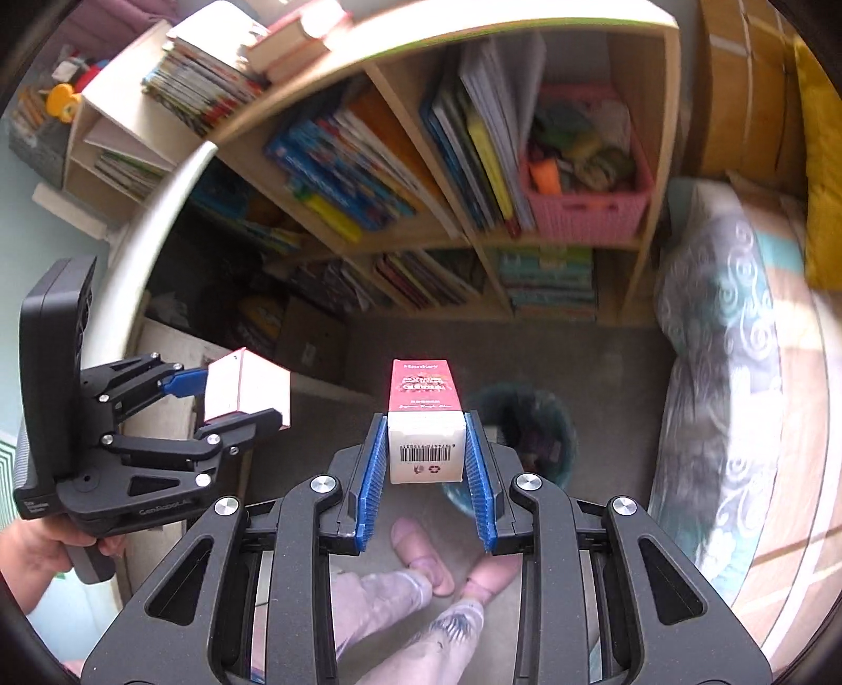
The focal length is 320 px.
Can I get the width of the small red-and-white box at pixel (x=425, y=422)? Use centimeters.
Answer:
2.8
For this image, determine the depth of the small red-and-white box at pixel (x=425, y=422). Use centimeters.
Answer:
11.2
